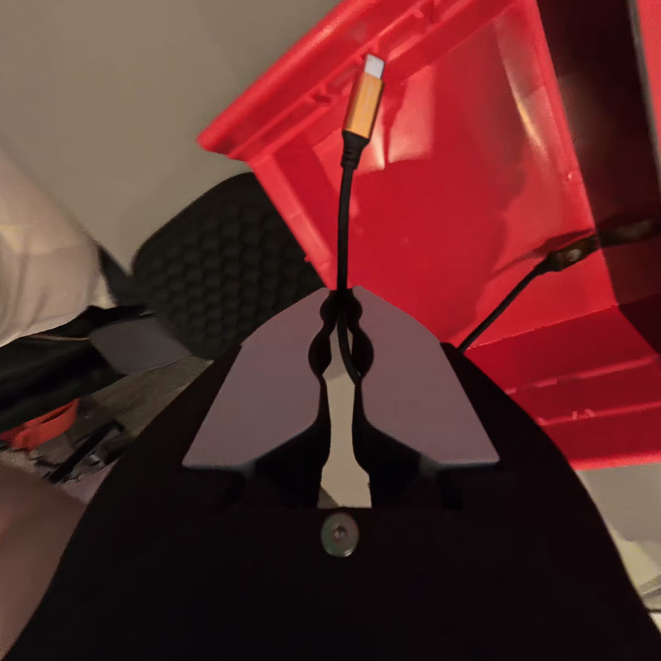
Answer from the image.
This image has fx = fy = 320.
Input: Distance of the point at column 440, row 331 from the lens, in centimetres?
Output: I'd estimate 24.8 centimetres.
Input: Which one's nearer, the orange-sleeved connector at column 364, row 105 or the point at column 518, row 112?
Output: The closer one is the orange-sleeved connector at column 364, row 105.
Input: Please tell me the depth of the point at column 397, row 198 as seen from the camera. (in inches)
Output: The point at column 397, row 198 sits about 8.0 inches away.
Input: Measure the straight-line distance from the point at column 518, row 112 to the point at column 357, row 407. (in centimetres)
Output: Roughly 18.6 centimetres.
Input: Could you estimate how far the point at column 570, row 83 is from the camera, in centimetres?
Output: Maybe 13.4 centimetres.
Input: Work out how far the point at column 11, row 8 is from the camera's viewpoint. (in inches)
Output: Around 8.1 inches.
